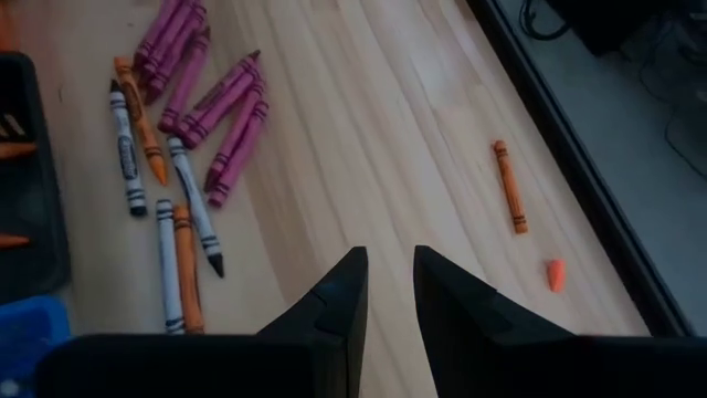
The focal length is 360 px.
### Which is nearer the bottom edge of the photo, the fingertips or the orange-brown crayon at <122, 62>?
The fingertips are nearer the bottom of the photo than the orange-brown crayon at <122, 62>.

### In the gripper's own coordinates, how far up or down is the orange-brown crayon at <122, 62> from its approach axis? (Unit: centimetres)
Estimate: 5.9 centimeters up.

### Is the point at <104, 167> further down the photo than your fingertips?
No.

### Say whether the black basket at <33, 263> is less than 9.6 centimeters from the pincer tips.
No

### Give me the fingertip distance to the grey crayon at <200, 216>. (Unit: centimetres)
I'd put it at 13.9 centimeters.

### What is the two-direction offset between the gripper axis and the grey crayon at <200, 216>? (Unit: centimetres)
Move 10.0 centimeters to the left and 2.4 centimeters down.

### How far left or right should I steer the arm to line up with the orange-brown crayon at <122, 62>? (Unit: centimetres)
My estimate is 15.9 centimeters to the left.

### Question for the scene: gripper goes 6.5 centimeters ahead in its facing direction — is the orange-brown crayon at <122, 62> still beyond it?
Yes

